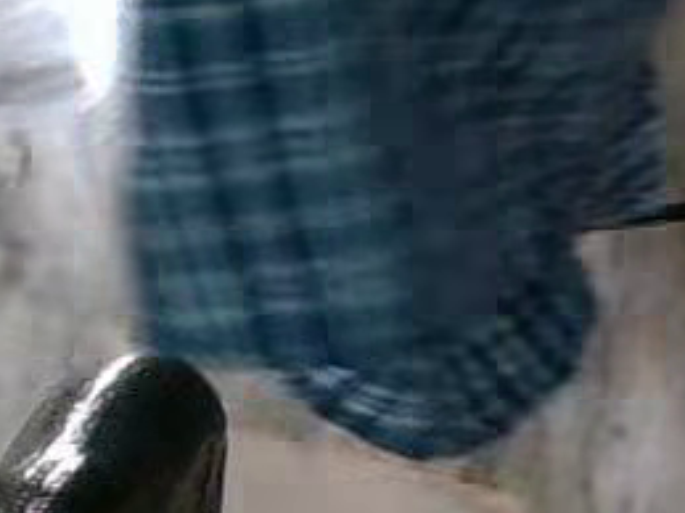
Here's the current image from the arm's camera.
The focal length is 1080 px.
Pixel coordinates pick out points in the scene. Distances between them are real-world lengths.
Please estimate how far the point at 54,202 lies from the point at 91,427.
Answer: ~108.2 centimeters
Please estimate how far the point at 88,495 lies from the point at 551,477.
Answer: ~78.9 centimeters
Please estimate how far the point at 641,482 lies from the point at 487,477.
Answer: ~12.2 centimeters
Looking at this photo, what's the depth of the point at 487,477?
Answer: ~83.6 centimeters
